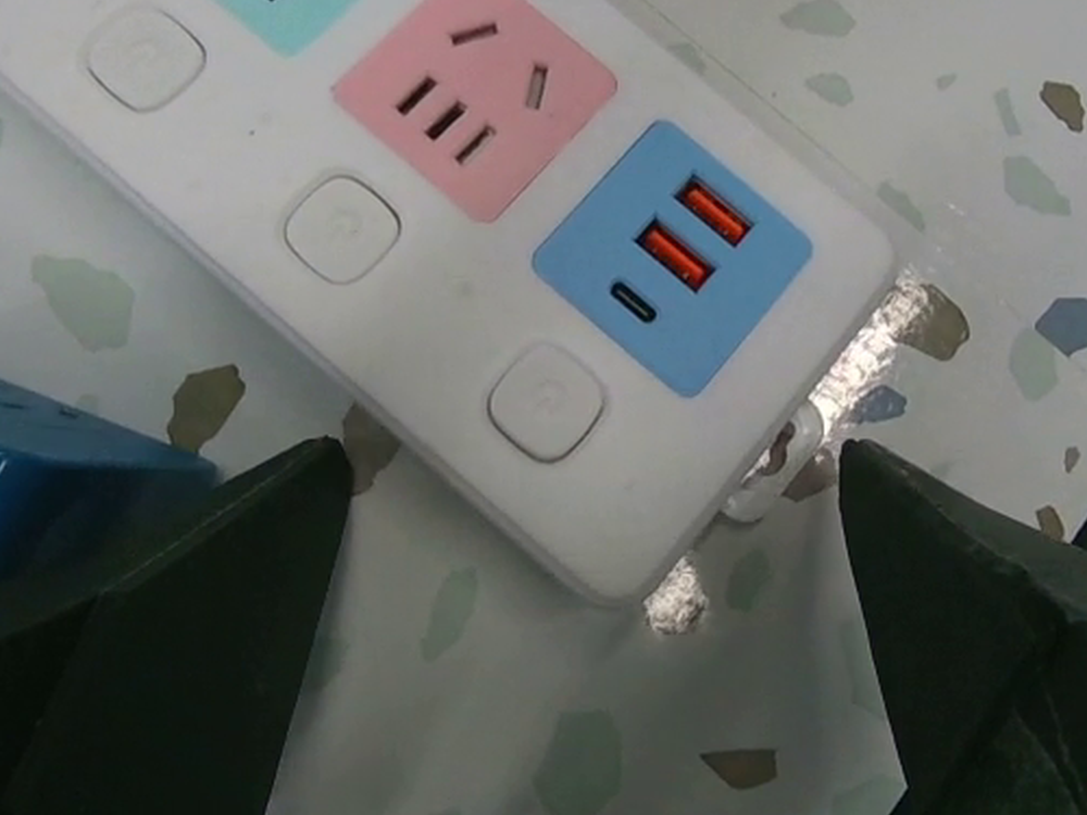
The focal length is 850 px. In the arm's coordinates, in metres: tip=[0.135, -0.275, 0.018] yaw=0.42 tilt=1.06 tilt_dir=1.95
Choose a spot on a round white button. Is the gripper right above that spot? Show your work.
Round white button: at (344, 231)
Where the gripper would land: (591, 459)
Offset right in the image ~ -0.040 m
Offset up in the image ~ 0.033 m
Image right, in the arm's axes = (cos(yaw), sin(yaw)) = (cos(0.42), sin(0.42)) = (0.913, 0.408)
Image up, in the arm's axes = (-sin(yaw), cos(yaw)) = (-0.408, 0.913)
Move = offset right * image right + offset up * image up = -0.040 * (0.913, 0.408) + 0.033 * (-0.408, 0.913) = (-0.050, 0.014) m
Goal = tip + move = (0.135, -0.275) + (-0.050, 0.014) = (0.085, -0.261) m
Length of the move = sqrt((-0.050)**2 + 0.014**2) = 0.052 m
Lined up (within 0.02 m)? 0.052 >= 0.02, so no
